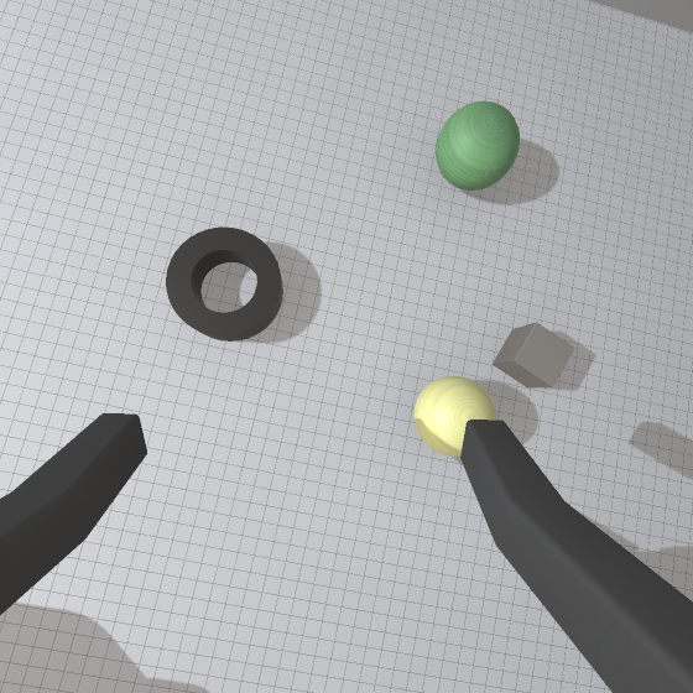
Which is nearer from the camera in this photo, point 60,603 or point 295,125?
point 60,603

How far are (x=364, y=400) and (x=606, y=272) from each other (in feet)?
0.55

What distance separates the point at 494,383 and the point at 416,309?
61 millimetres

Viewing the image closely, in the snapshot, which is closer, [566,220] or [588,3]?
[566,220]

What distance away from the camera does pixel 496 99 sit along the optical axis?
243 mm

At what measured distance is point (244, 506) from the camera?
0.655ft

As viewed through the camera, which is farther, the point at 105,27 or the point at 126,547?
the point at 105,27

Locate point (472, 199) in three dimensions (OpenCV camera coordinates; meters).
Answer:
(0.075, -0.088, 0.233)

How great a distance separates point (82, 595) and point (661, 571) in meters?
0.30

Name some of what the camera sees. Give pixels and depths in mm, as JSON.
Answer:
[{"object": "block", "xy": [533, 355], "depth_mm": 200}, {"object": "ball", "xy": [451, 412], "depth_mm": 178}]

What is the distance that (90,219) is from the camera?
209 millimetres

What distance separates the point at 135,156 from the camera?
0.21 meters

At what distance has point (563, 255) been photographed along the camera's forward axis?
0.771ft

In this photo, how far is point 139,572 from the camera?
0.627 ft

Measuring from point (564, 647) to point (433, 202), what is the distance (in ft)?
0.84

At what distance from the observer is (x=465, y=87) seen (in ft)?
0.79

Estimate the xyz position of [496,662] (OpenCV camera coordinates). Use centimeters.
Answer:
(7.8, 16.5, 20.3)

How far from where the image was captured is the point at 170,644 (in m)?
0.19
